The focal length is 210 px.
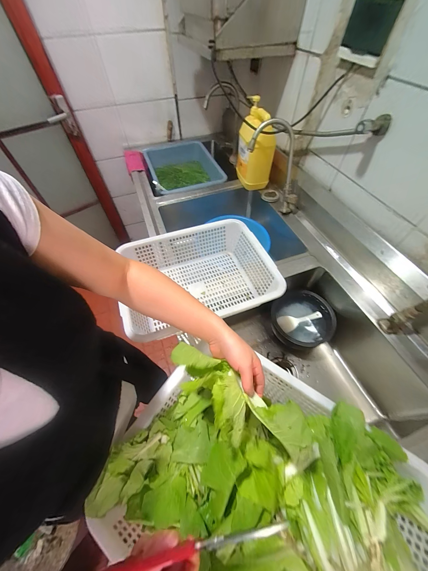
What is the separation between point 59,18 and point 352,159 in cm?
135.1

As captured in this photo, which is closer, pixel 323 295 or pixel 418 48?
pixel 418 48

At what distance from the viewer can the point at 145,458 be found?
1.270ft

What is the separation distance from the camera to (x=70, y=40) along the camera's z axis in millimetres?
968

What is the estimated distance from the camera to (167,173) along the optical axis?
1.415 m

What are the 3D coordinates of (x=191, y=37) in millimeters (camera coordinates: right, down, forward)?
(-96, -1035, 896)

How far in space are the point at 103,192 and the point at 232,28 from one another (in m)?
1.157

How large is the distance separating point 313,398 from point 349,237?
60.5cm

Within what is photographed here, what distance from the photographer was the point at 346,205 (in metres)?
0.795

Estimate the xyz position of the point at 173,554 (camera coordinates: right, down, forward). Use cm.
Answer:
(-3.9, 25.7, 20.5)

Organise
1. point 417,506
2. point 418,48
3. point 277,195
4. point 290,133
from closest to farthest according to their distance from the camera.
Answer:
1. point 417,506
2. point 418,48
3. point 290,133
4. point 277,195

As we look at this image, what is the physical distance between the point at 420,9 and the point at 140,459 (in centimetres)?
111.1

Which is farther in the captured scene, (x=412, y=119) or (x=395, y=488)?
(x=412, y=119)

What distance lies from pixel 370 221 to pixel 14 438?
0.957 meters

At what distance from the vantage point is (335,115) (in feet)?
2.546

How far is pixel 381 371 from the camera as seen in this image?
0.703m

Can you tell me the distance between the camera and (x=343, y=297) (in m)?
0.813

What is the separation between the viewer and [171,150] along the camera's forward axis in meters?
1.393

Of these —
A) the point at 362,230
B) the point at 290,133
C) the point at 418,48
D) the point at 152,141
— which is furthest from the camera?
the point at 152,141

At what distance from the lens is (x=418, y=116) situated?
1.795 feet

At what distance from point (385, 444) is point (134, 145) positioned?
1762mm

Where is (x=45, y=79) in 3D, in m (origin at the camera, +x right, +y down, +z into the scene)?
(-0.793, -0.968, 1.007)
